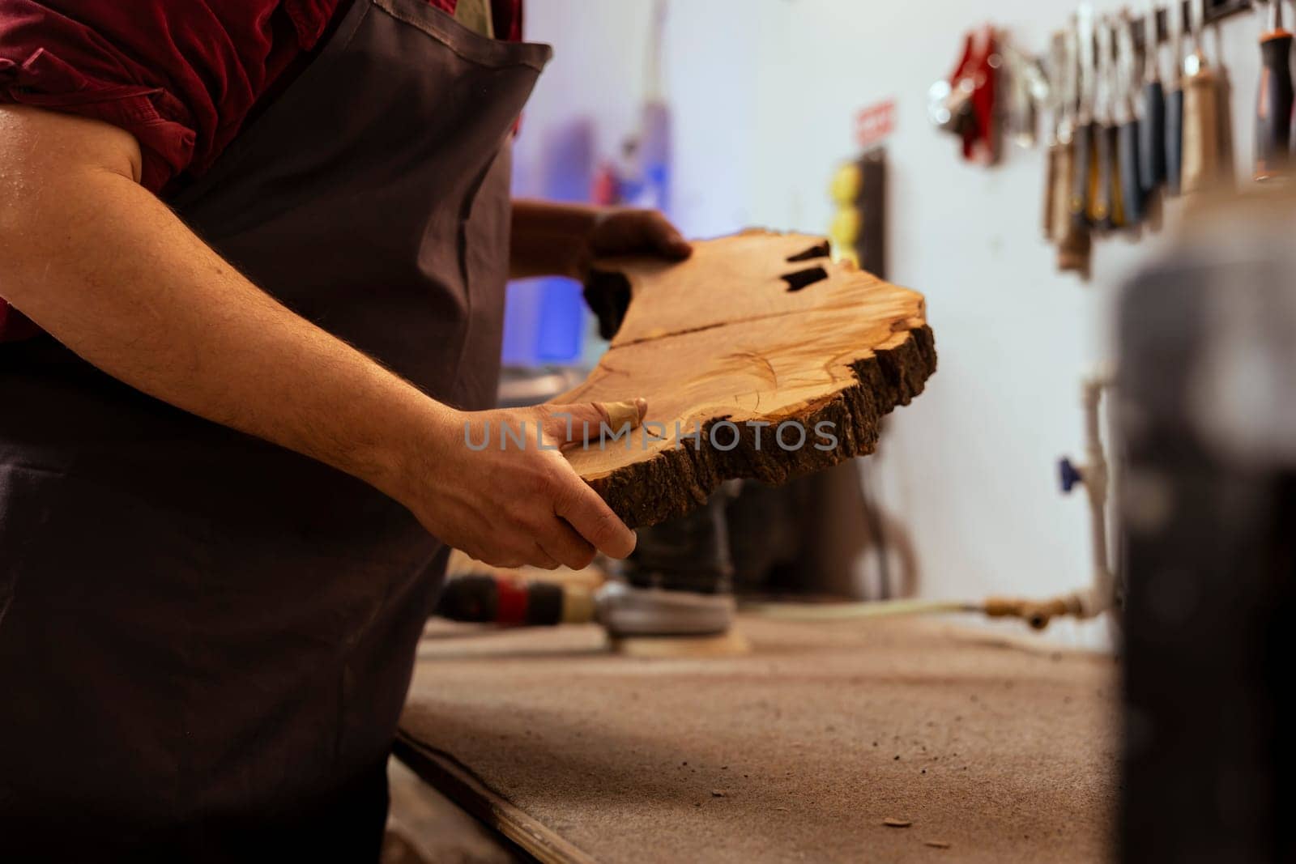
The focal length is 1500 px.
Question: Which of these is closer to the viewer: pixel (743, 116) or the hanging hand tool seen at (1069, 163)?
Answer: The hanging hand tool seen at (1069, 163)

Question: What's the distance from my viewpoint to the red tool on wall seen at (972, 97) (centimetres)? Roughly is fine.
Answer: 170 centimetres

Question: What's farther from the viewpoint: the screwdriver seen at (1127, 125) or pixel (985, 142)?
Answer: Pixel (985, 142)

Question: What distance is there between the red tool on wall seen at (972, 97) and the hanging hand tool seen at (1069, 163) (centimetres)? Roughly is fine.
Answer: 18 centimetres

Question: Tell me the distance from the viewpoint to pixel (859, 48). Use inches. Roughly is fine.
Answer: 79 inches

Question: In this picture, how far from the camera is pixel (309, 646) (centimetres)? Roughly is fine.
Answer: 97 centimetres

